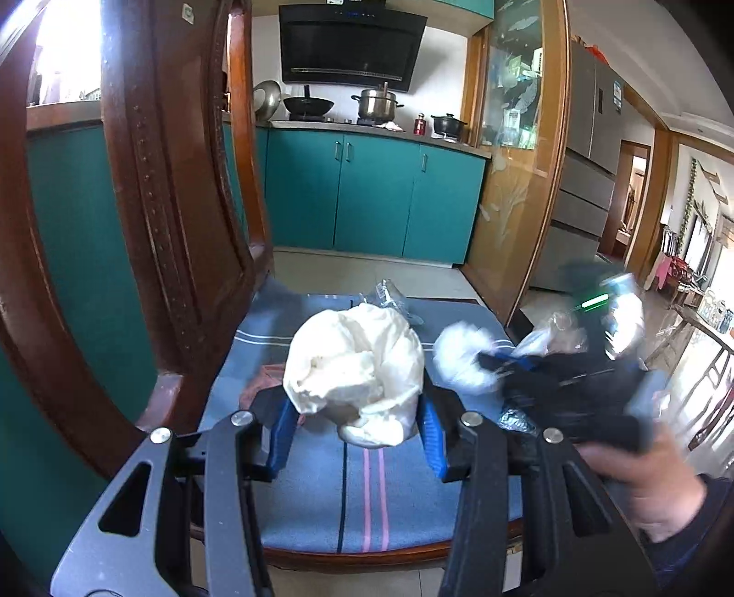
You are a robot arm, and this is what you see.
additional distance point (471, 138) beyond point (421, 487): 1.4 m
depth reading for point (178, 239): 0.2 m
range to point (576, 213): 1.4 m
